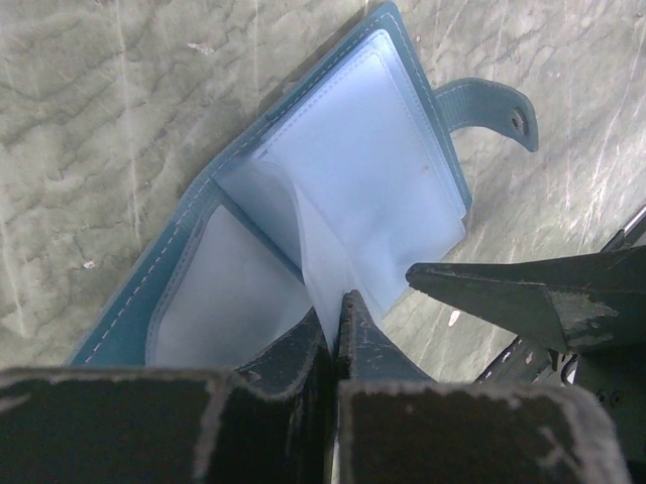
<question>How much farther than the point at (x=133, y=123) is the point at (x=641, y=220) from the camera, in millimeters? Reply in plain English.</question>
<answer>Something like 266 millimeters.</answer>
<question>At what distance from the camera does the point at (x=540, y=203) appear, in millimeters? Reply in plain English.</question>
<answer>It's 254 millimeters away.</answer>
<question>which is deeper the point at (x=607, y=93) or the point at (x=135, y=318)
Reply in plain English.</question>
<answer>The point at (x=607, y=93), it's more distant.</answer>
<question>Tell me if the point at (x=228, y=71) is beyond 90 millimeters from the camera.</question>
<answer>yes</answer>
